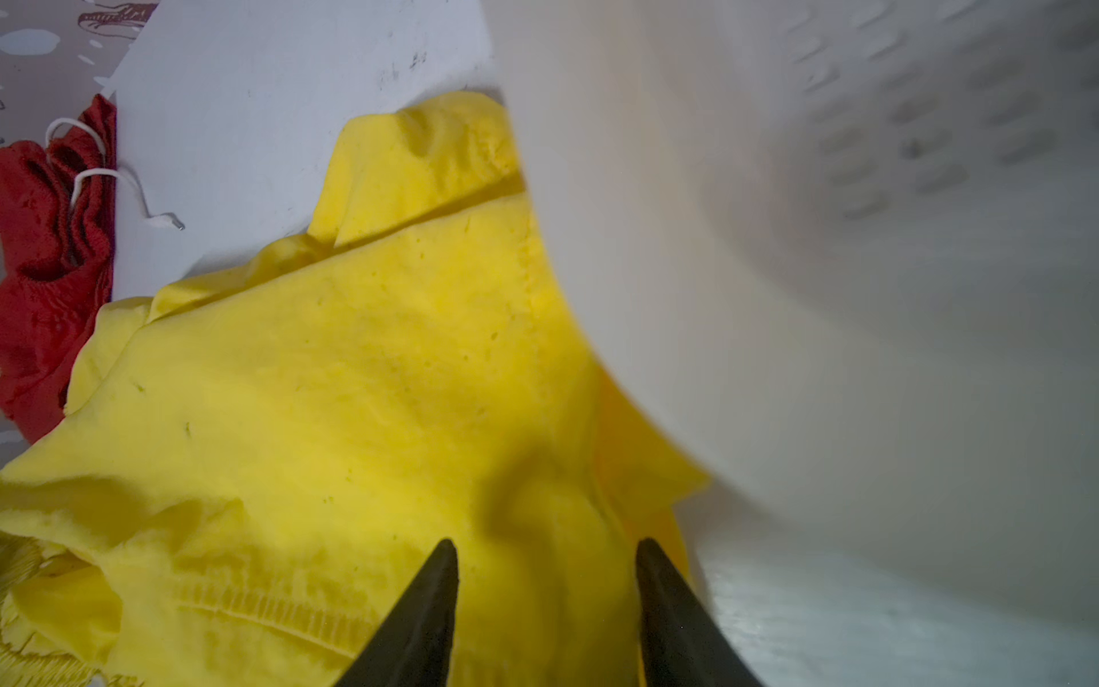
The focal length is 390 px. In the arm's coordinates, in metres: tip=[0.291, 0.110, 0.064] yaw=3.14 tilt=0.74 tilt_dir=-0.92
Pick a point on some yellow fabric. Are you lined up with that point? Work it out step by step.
Yellow fabric: at (356, 368)
Going straight down, the gripper lands at: (613, 498)
Error right in the picture ≈ -0.074 m
Error up in the picture ≈ 0.045 m
Picture right, in the arm's axes = (cos(yaw), sin(yaw)) = (cos(3.14), sin(3.14)) = (-1.000, 0.002)
Picture up, in the arm's axes = (-sin(yaw), cos(yaw)) = (-0.002, -1.000)
Move = error right × picture right + error up × picture up = -0.074 × (-1.000, 0.002) + 0.045 × (-0.002, -1.000) = (0.074, -0.045) m
Target = tip + move = (0.291, 0.110) + (0.074, -0.045) = (0.365, 0.065) m
Length of the move = √(0.074² + (-0.045)²) = 0.087 m
Lined up (within 0.02 m)? 0.087 ≥ 0.02, so no
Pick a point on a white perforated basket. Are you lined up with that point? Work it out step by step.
White perforated basket: at (833, 238)
Going straight down, the gripper lands at: (613, 498)
Error right in the picture ≈ 0.070 m
Error up in the picture ≈ 0.079 m
Picture right, in the arm's axes = (cos(yaw), sin(yaw)) = (cos(3.14), sin(3.14)) = (-1.000, 0.002)
Picture up, in the arm's axes = (-sin(yaw), cos(yaw)) = (-0.002, -1.000)
Move = error right × picture right + error up × picture up = 0.070 × (-1.000, 0.002) + 0.079 × (-0.002, -1.000) = (-0.070, -0.079) m
Target = tip + move = (0.291, 0.110) + (-0.070, -0.079) = (0.221, 0.031) m
Length of the move = √((-0.070)² + (-0.079)²) = 0.106 m
Lined up (within 0.02 m)? 0.106 ≥ 0.02, so no
